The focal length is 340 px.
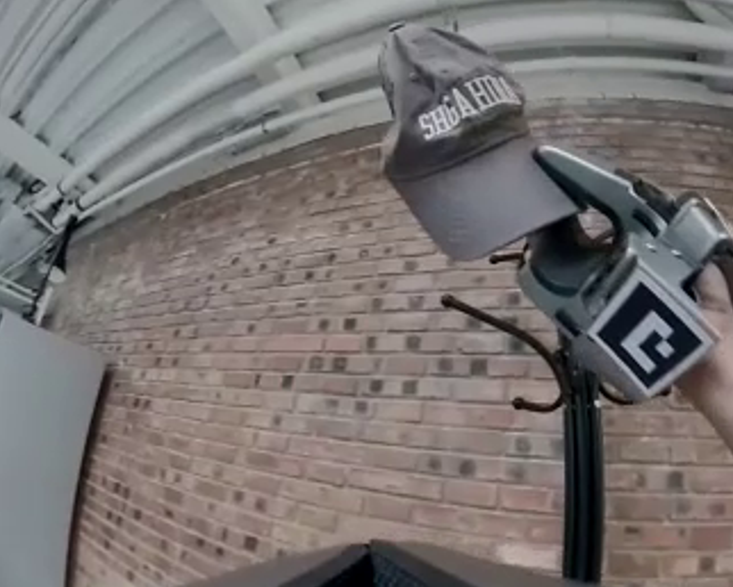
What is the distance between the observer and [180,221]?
1685mm

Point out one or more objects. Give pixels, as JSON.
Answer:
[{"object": "cap", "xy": [460, 133]}]

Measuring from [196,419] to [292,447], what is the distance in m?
0.405

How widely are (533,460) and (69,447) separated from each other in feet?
5.516

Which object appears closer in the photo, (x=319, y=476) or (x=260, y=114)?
(x=319, y=476)

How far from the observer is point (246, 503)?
0.820 meters

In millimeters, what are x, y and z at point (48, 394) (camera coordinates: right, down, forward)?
(-1265, 331, 1037)

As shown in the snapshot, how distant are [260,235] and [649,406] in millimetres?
1370

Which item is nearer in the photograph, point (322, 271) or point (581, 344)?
point (581, 344)

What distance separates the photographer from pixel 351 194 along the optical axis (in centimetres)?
128.0

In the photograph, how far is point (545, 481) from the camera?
24.29 inches

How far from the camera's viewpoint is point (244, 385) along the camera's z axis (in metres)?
1.025

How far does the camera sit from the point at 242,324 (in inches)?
45.55

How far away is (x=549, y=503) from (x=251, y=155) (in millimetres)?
1891

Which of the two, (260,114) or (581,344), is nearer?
(581,344)

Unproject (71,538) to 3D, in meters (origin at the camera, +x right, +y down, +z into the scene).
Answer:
(-1.348, 1.008, 0.994)

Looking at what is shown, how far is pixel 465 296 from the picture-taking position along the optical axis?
35.96 inches

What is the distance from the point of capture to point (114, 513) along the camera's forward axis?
3.188 ft
